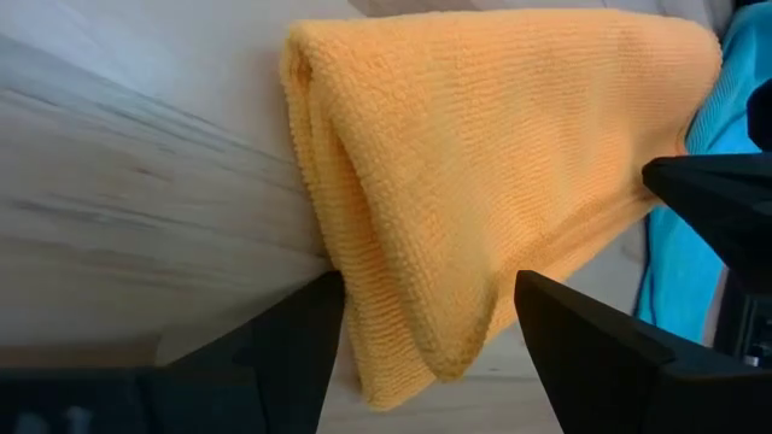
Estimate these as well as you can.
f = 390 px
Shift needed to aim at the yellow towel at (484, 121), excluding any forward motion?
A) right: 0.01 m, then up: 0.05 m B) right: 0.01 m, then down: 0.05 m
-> A) right: 0.01 m, then up: 0.05 m
